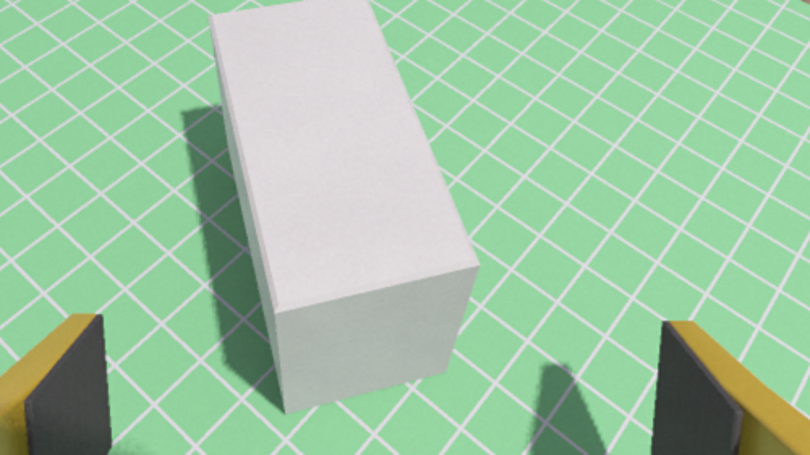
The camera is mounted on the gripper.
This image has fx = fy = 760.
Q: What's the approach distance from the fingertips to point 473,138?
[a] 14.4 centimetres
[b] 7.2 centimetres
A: [b]
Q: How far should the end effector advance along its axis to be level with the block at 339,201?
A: 0.6 centimetres
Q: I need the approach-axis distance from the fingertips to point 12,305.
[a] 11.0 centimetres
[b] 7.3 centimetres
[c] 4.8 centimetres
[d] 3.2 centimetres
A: [d]
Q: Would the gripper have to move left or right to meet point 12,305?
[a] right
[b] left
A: [b]
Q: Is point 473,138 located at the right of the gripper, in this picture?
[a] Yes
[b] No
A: [a]
